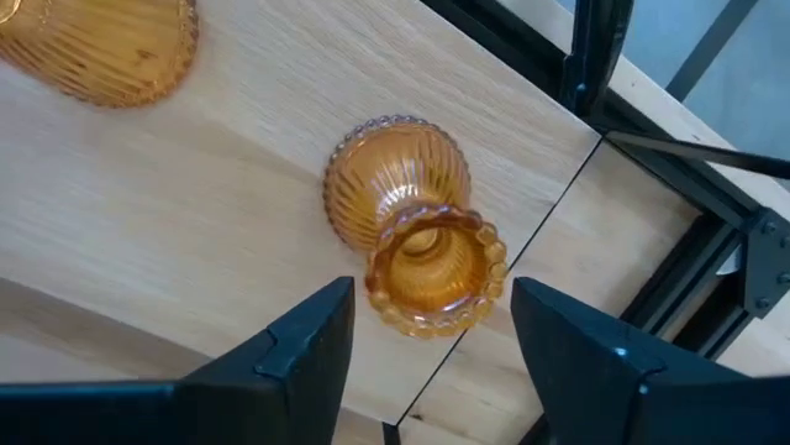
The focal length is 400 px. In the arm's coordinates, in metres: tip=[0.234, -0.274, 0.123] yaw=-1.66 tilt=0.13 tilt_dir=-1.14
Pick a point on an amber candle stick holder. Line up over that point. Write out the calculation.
Amber candle stick holder: pixel (396, 179)
Going straight down, the gripper lands at: (437, 285)
Offset right in the image ≈ -0.008 m
Offset up in the image ≈ 0.023 m
Image right, in the arm's axes = (cos(yaw), sin(yaw)) = (cos(-1.66), sin(-1.66)) = (-0.089, -0.996)
Image up, in the arm's axes = (-sin(yaw), cos(yaw)) = (0.996, -0.089)
Move = offset right × image right + offset up × image up = -0.008 × (-0.089, -0.996) + 0.023 × (0.996, -0.089) = (0.024, 0.006) m
Goal = tip + move = (0.234, -0.274) + (0.024, 0.006) = (0.258, -0.268) m
Length of the move = √(0.024² + 0.006²) = 0.025 m
Lined up before the move (within 0.02 m)? 0.025 ≥ 0.02, so no
